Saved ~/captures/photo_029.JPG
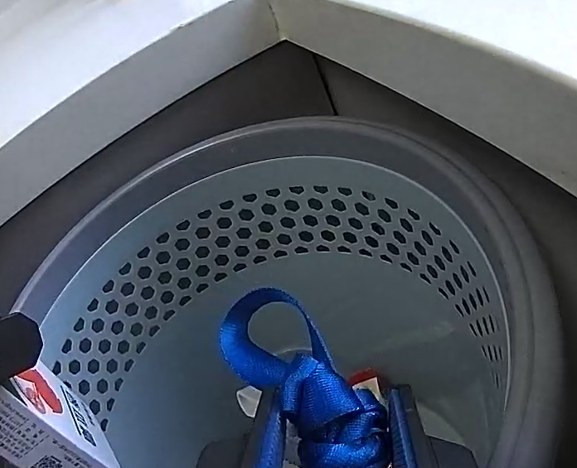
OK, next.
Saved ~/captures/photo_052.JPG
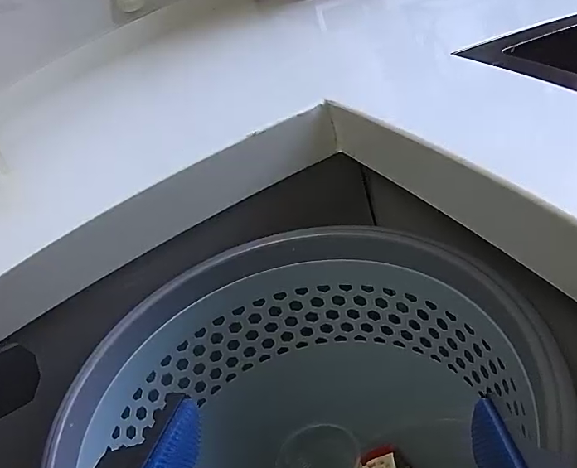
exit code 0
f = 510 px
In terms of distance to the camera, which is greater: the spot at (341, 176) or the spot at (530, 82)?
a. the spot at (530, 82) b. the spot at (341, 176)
b
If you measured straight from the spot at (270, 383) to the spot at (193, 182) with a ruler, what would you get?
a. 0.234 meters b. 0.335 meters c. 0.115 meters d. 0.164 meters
d
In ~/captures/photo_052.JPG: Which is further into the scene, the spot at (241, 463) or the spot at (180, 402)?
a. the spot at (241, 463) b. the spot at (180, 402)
a
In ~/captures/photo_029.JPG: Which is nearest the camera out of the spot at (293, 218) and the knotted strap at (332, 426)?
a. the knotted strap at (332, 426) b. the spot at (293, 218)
a
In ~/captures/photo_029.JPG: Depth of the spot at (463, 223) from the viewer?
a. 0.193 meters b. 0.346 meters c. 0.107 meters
a
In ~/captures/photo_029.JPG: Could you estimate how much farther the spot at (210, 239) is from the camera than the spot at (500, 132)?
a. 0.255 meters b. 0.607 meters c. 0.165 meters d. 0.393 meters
c
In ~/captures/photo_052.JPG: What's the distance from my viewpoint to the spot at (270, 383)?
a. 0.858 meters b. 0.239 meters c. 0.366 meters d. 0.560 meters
c
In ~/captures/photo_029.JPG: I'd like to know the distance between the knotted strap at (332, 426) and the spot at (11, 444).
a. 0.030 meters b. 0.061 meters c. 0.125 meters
c
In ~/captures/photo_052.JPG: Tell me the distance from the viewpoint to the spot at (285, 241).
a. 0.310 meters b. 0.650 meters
a
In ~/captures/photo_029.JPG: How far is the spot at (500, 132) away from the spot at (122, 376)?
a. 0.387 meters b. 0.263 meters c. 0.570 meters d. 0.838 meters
b
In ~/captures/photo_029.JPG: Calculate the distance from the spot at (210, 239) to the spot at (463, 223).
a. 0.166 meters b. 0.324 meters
a
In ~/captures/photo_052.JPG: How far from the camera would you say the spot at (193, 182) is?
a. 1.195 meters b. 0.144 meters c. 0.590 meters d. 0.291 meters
d
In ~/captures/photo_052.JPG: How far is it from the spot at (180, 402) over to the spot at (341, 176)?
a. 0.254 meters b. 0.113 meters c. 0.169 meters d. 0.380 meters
a
